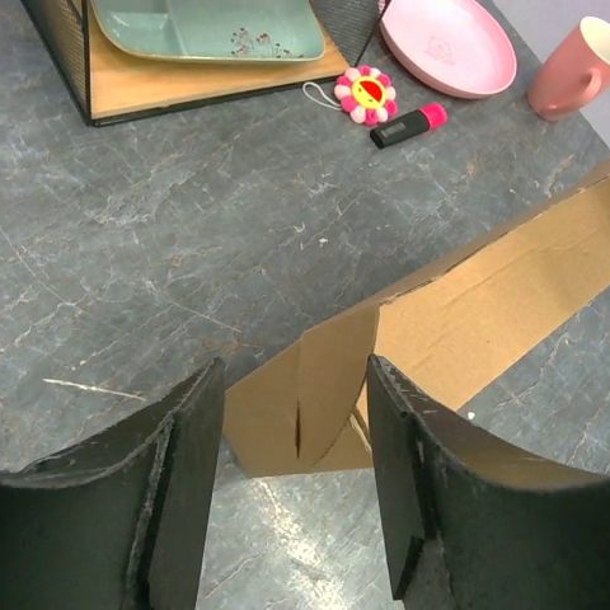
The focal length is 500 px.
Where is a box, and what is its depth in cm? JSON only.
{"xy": [459, 320], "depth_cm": 23.3}
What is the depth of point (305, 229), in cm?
45.5
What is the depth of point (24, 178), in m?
0.38
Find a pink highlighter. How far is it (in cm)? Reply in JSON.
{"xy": [413, 123], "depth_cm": 54.1}
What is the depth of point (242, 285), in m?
0.41
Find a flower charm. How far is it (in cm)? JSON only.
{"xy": [365, 92], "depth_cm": 53.3}
